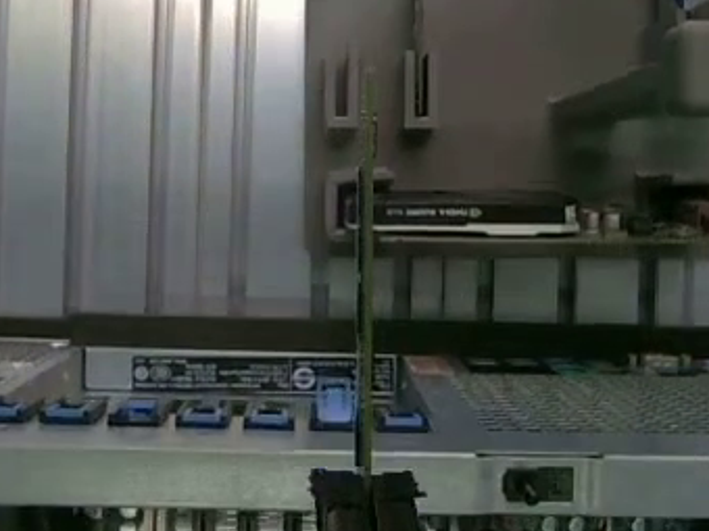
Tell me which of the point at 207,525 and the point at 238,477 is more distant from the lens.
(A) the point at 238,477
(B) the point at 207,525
B
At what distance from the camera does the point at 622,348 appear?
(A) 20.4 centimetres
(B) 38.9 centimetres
B
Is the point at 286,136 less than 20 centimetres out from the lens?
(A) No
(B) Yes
A
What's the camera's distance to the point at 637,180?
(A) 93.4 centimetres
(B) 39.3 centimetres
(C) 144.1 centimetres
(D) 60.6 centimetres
B
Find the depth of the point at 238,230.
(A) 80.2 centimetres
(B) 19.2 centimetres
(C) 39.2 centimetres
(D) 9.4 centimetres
C
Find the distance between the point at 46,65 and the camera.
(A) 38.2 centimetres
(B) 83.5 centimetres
A
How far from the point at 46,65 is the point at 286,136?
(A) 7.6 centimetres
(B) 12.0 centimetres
B
